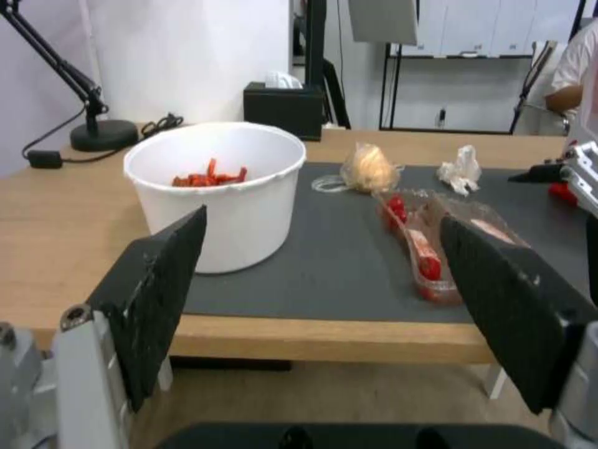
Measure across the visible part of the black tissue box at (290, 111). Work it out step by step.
True size: about 19.5 cm
Opposite edges: (243, 107), (322, 114)
Apparent size = sqrt((322 - 243)^2 + (114 - 107)^2) = 79 px
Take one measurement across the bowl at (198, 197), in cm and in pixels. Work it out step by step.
True size: about 17.9 cm
Opposite edges: (138, 197), (294, 197)
Apparent size = 294 - 138 = 156 px
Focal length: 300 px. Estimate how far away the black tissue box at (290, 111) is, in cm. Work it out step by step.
Depth = focal length * true size / apparent size = 300 * 19.5 / 79 = 74.1 cm
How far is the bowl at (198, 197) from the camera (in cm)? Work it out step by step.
Depth = focal length * true size / apparent size = 300 * 17.9 / 156 = 34.4 cm
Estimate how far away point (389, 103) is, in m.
3.006
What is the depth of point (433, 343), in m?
0.302
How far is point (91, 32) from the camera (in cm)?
78.3
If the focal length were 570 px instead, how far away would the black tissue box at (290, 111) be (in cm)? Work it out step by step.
Depth = focal length * true size / apparent size = 570 * 19.5 / 79 = 140.7 cm
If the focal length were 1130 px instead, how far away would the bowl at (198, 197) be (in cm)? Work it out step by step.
Depth = focal length * true size / apparent size = 1130 * 17.9 / 156 = 129.7 cm
